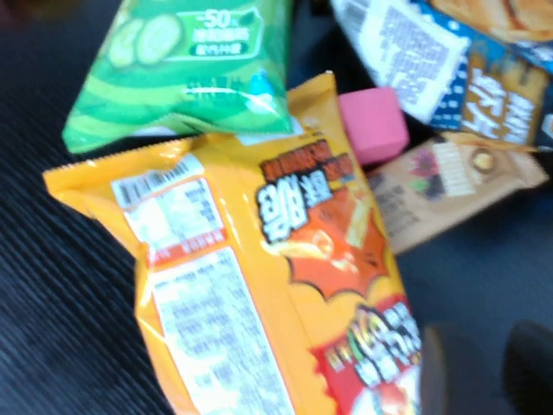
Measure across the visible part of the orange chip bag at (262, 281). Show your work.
Physical size ~ 13.5 cm
Opposite edges: (139, 325), (385, 238)
Size in pixels = sqrt((385 - 139)**2 + (325 - 238)**2) = 261 px
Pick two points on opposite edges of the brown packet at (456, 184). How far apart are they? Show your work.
Physical size ~ 5.5 cm
Opposite edges: (433, 138), (471, 215)
Size in pixels = sqrt((471 - 433)**2 + (215 - 138)**2) = 86 px
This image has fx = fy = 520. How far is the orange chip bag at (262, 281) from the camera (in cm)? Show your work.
Depth = focal length * physical size / size in pixels = 520 * 13.5 / 261 = 26.9 cm
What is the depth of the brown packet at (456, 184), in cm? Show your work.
Depth = focal length * physical size / size in pixels = 520 * 5.5 / 86 = 33.3 cm
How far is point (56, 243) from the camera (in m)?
0.32
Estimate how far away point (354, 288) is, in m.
0.26
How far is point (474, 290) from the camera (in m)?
0.33
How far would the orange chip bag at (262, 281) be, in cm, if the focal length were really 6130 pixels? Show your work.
Depth = focal length * physical size / size in pixels = 6130 * 13.5 / 261 = 317.1 cm
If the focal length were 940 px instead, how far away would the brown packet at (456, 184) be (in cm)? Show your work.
Depth = focal length * physical size / size in pixels = 940 * 5.5 / 86 = 60.1 cm
